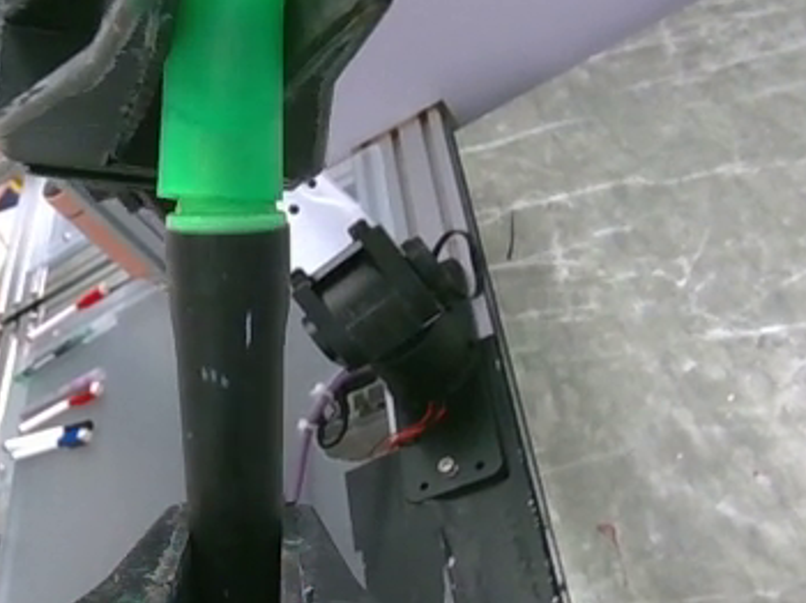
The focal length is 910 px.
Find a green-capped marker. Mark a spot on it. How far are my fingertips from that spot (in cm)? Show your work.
Where the fingertips would meet: pixel (240, 517), depth ≈ 14.9 cm
Green-capped marker: pixel (222, 74), depth ≈ 10.1 cm
Forward = object depth - fingertip depth = 10.1 - 14.9 = -4.8 cm
Right of the fingertips ≈ 0.0 cm
Down from the fingertips ≈ -5.5 cm
Total distance = √(forward² + right² + down²) = √((-4.8)² + 0.0² + (-5.5)²) = 7.3 cm
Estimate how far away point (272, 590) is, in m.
0.124
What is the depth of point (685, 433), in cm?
52.0
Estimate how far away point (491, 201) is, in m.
0.713
